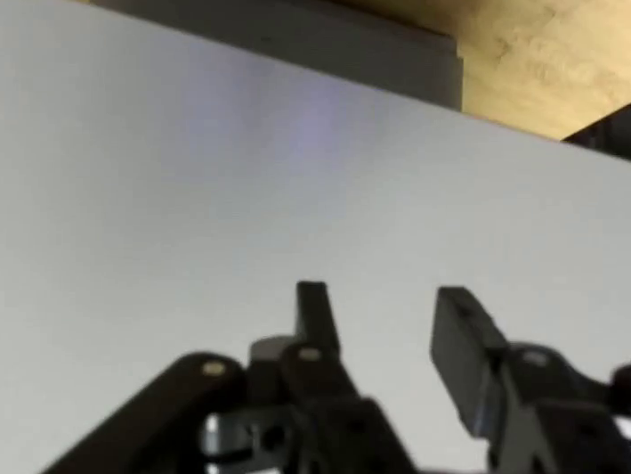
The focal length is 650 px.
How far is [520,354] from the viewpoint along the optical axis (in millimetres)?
133

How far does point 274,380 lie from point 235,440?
0.051ft

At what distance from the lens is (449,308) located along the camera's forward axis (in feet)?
0.531

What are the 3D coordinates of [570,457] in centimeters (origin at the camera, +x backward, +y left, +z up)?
(-9.3, -3.5, -3.1)

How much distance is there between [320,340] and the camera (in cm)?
13.6

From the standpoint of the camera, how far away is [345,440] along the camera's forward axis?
93 millimetres

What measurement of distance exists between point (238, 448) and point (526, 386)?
0.053m

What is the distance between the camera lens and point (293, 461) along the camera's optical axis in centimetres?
11.3

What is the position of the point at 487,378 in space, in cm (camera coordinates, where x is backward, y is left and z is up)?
(-13.6, -3.5, -2.9)

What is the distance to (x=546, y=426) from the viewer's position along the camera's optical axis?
10.1 cm

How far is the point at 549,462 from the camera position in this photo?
0.316 feet

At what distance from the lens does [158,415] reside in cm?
10.2

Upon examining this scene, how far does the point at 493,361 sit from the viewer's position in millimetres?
136

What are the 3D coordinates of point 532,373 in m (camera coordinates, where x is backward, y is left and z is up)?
(-0.126, -0.040, -0.026)
